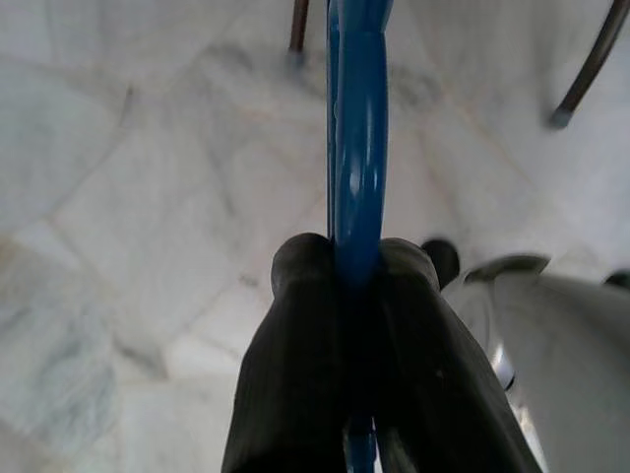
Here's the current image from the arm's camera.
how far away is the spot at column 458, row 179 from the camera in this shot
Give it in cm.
about 59.7 cm
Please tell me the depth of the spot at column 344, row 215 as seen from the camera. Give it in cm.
about 7.0 cm
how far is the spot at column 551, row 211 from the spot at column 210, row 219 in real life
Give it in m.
about 0.523 m
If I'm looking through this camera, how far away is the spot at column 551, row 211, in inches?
about 23.1 in
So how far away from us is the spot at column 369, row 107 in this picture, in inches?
about 2.6 in
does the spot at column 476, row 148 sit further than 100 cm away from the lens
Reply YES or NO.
NO
